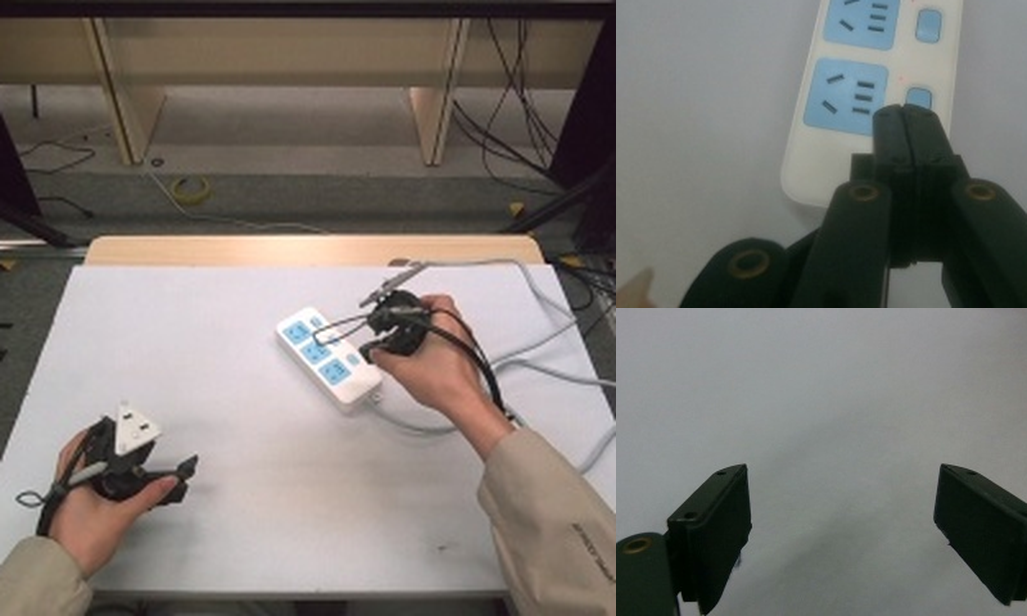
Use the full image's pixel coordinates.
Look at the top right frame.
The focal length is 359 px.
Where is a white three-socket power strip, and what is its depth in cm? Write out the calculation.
Position in the image: (873, 37)
Opposite edges: (812, 42), (953, 75)
Size in the image = sqrt((953 - 812)^2 + (75 - 42)^2) = 145 px
Physical size: about 7.0 cm
Distance from the camera = focal length * physical size / size in the image = 359 * 7.0 / 145 = 17.3 cm
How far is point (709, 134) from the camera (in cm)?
18.9
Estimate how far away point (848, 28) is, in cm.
17.5
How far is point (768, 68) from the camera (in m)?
0.200
